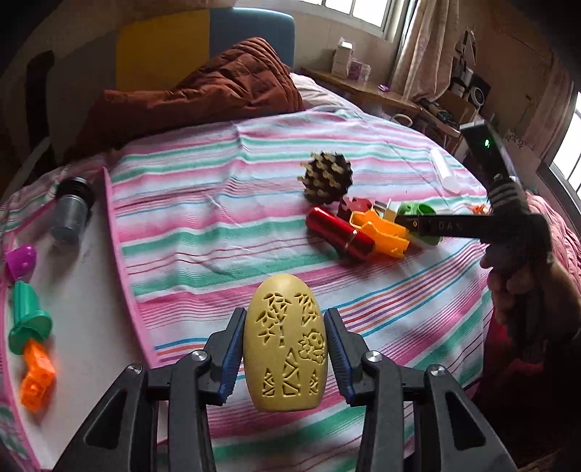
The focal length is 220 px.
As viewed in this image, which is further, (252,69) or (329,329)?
(252,69)

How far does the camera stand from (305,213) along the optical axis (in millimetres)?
239

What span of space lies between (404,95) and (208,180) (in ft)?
5.346

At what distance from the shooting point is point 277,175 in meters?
0.272

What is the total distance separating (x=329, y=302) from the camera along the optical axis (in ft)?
0.584

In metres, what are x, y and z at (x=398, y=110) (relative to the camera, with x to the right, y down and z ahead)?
(0.593, -0.749, 0.887)

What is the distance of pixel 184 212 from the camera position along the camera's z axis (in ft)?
0.690

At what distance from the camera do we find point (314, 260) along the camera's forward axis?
20.2 centimetres

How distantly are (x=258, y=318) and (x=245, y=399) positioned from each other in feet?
0.223

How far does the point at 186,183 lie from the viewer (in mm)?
239

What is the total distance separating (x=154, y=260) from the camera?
172 mm

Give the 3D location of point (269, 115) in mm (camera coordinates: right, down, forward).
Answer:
(-32, -278, 387)

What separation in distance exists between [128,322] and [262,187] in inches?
7.87

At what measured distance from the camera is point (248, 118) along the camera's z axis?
0.365m

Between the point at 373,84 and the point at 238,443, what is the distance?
1.565 metres

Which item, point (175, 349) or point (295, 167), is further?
point (295, 167)

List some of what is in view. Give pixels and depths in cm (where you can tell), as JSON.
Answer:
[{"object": "grey bottle", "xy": [73, 214]}, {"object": "brown quilt", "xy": [218, 91], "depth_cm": 31.5}, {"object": "pink-rimmed white tray", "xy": [120, 254]}]

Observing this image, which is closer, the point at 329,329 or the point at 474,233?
the point at 329,329
